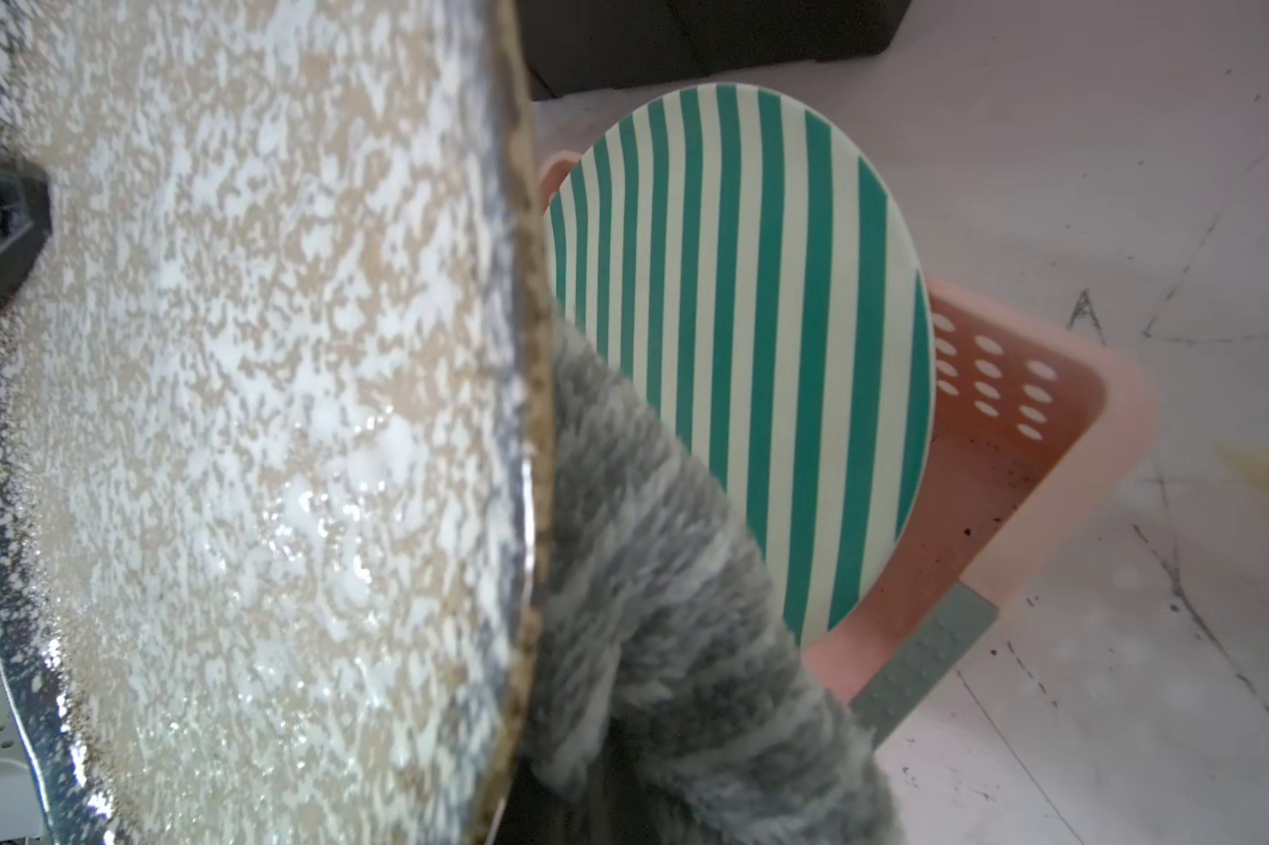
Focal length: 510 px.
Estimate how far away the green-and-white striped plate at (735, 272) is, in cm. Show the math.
Real size: about 20.3 cm
Edges: (629, 116), (910, 507)
Size in pixels = sqrt((910 - 629)^2 + (507 - 116)^2) = 481 px
Depth = focal length * real size / size in pixels = 510 * 20.3 / 481 = 21.5 cm
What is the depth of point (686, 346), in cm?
23.4
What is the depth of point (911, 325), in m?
0.160
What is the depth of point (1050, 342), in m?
0.137
